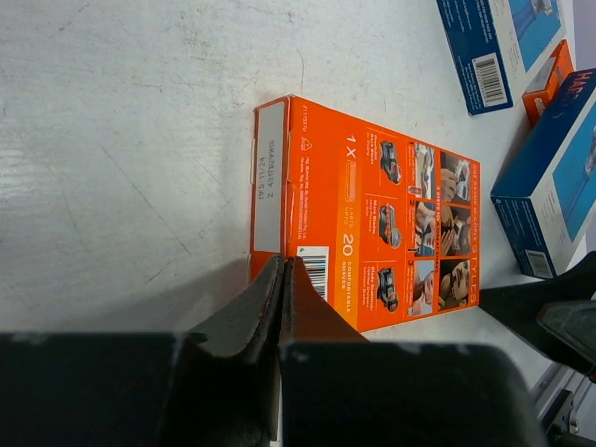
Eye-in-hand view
fingertips—the orange box at (x=377, y=206) distance?
1) 11.5 centimeters 2) 22.5 centimeters 3) 3.0 centimeters 4) 5.9 centimeters
Answer: 4
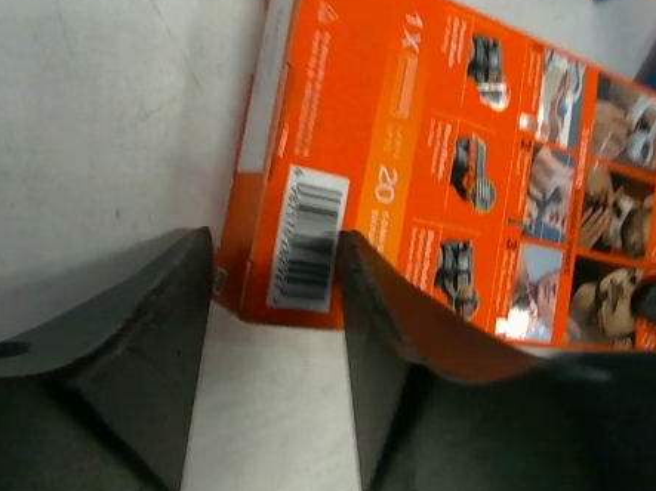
fingertips—the orange box at (x=510, y=170) distance?
1) 8.1 centimeters 2) 5.6 centimeters
Answer: 1
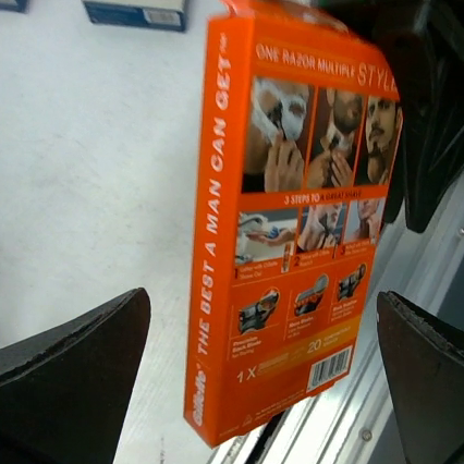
fingertips—the box at (x=301, y=123) distance?
1) 2.1 centimeters 2) 4.5 centimeters 3) 6.6 centimeters 4) 3.1 centimeters
Answer: 3
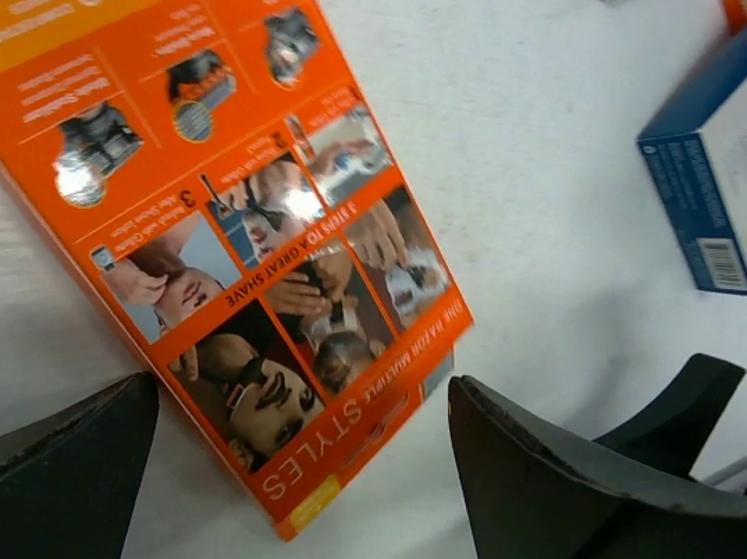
fingertips—the orange box at (x=740, y=10) distance?
1) 17.6 centimeters 2) 8.1 centimeters 3) 3.7 centimeters 4) 38.4 centimeters
Answer: 4
